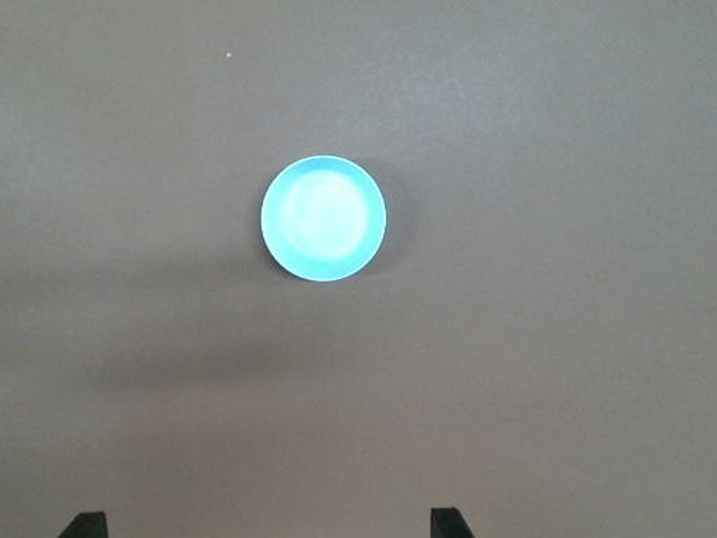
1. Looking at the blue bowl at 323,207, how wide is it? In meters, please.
0.119
